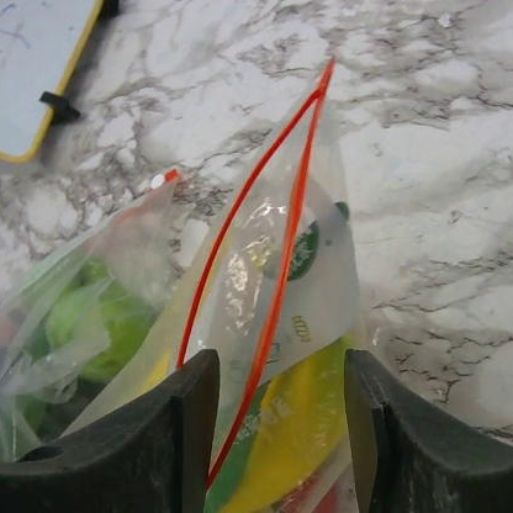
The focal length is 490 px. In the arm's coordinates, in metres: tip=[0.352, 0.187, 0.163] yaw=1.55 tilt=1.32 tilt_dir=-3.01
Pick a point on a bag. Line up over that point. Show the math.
Bag: at (61, 336)
Going straight down, the gripper lands at: (422, 420)
Offset right in the picture ≈ -0.188 m
Offset up in the picture ≈ 0.053 m
Picture right, in the arm's axes = (cos(yaw), sin(yaw)) = (cos(1.55), sin(1.55)) = (0.021, 1.000)
Picture up, in the arm's axes = (-sin(yaw), cos(yaw)) = (-1.000, 0.021)
Move = offset right · picture right + offset up · picture up = -0.188 · (0.021, 1.000) + 0.053 · (-1.000, 0.021) = (-0.057, -0.187) m
Goal = tip + move = (0.352, 0.187) + (-0.057, -0.187) = (0.295, 0.000) m
Length of the move = √((-0.057)² + (-0.187)²) = 0.195 m
Lined up before moving (within 0.02 m)? 0.195 ≥ 0.02, so no
